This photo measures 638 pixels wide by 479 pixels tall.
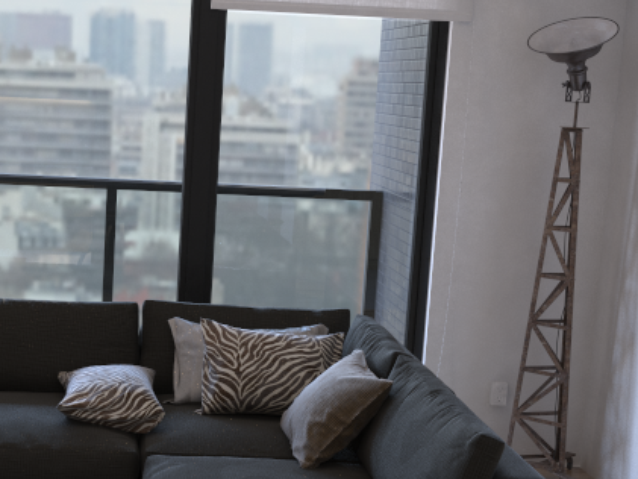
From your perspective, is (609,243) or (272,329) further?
(609,243)

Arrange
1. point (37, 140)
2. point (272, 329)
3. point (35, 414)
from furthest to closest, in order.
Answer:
point (37, 140) > point (272, 329) > point (35, 414)

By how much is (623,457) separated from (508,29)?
5.65 feet

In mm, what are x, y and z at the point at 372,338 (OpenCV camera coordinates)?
(177, 337, 4593)

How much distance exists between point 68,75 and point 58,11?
0.25 m

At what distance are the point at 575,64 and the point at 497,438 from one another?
224 centimetres

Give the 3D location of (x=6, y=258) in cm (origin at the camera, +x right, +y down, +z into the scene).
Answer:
(-126, 7, 535)

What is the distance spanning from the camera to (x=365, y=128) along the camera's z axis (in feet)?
18.1

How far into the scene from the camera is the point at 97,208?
5382mm

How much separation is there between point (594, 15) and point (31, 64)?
224cm

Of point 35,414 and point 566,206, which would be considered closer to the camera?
point 35,414

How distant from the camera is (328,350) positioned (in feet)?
15.4

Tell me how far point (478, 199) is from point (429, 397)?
1844mm

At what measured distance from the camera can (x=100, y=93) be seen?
5332mm

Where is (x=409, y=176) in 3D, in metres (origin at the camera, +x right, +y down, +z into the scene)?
(0.36, -0.25, 5.56)

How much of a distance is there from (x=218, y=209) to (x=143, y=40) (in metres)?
0.74

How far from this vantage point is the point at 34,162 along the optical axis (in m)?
5.32

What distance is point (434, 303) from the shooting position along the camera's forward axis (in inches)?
219

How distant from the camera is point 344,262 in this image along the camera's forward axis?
219 inches

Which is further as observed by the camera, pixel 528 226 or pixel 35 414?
pixel 528 226

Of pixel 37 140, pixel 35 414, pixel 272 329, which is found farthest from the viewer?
pixel 37 140

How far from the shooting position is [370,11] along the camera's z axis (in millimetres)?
5361

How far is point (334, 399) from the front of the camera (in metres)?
4.13
